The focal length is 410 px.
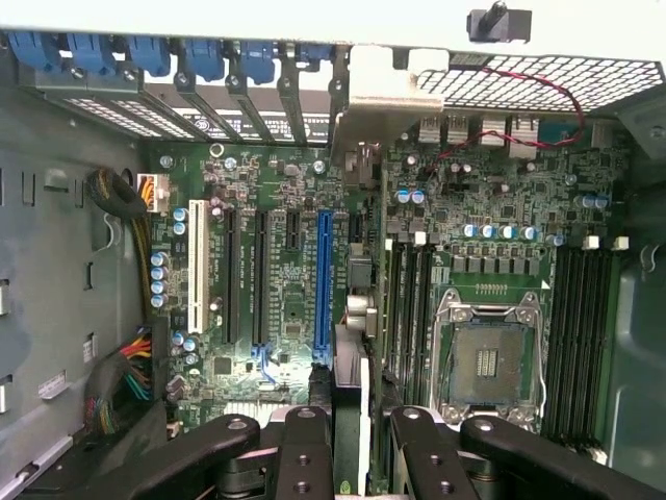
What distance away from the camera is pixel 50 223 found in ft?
0.599

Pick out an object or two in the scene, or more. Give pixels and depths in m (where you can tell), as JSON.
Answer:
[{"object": "gpu", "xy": [356, 302]}, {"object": "green motherboard", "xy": [282, 302], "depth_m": 0.277}, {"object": "bare processor socket", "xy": [488, 359], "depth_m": 0.283}]

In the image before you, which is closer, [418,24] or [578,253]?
[418,24]

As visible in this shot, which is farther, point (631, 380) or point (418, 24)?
point (631, 380)

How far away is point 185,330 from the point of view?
275 millimetres

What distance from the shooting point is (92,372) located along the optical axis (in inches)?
8.58

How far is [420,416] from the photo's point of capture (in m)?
0.107

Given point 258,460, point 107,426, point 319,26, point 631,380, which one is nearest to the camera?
point 258,460

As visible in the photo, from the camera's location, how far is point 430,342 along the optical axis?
0.924ft

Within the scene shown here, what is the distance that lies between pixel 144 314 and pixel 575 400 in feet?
1.006

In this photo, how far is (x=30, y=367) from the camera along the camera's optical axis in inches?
6.78

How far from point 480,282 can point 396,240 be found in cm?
6.8

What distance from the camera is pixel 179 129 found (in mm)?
231

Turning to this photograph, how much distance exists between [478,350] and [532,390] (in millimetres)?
49

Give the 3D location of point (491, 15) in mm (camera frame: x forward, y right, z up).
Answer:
(117, 46, 69)

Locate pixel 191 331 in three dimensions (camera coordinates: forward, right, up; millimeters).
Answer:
(263, -90, -49)

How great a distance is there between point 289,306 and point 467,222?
0.436 feet

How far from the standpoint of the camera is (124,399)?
23.3cm
